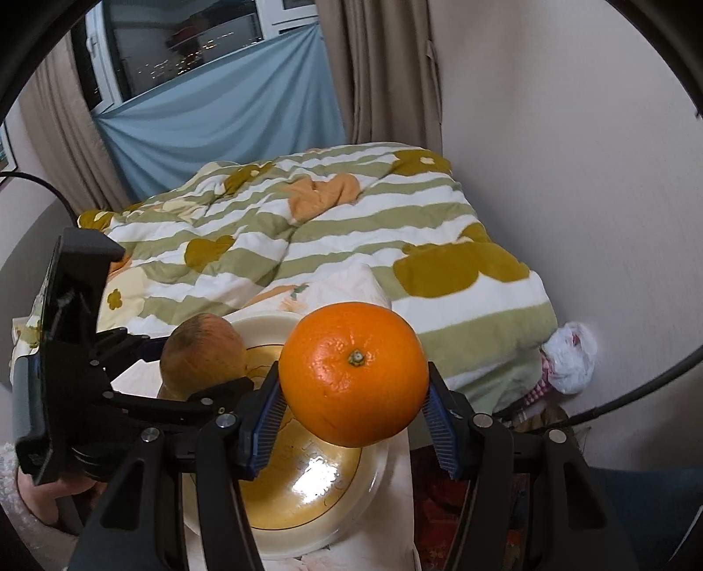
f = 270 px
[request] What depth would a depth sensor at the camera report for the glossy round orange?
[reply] 86 millimeters
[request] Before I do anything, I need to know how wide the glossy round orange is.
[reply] 53 millimeters
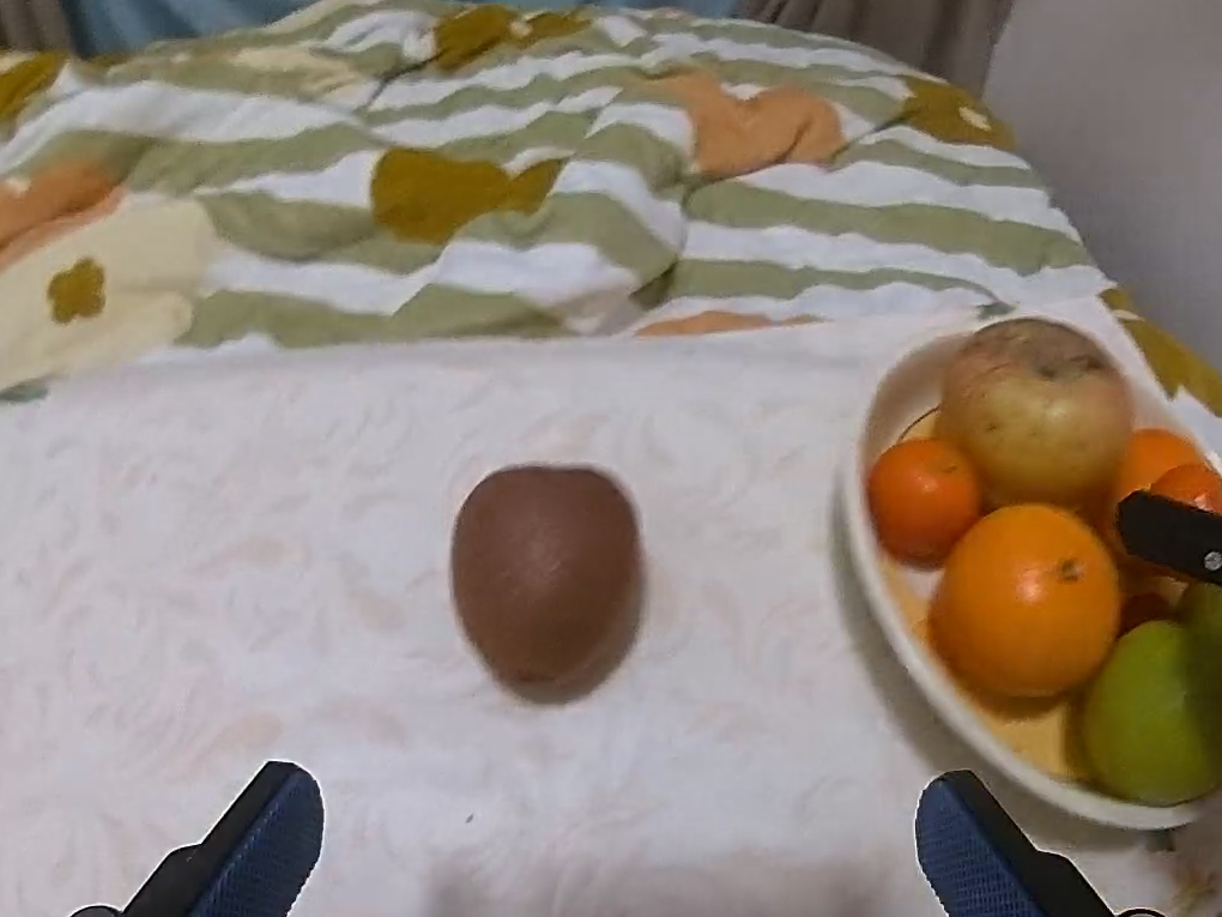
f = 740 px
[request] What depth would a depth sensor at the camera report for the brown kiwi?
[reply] 187 millimeters
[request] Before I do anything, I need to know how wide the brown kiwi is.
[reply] 50 millimeters
